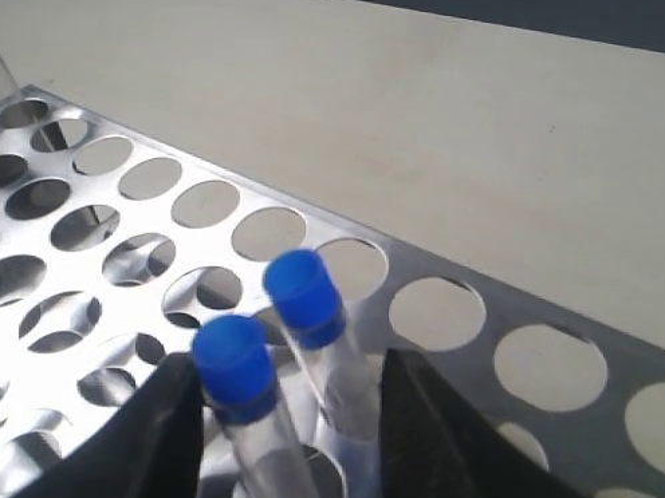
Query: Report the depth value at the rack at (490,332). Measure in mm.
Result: 147 millimeters
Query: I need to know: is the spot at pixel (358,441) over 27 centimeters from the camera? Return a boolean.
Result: false
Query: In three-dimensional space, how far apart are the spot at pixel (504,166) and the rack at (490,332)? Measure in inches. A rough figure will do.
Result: 8 inches
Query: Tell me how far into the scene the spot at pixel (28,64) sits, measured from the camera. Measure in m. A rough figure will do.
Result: 0.48 meters
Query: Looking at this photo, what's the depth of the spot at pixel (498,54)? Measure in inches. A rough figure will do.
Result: 16 inches
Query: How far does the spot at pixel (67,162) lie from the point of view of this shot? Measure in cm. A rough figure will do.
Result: 22 centimeters
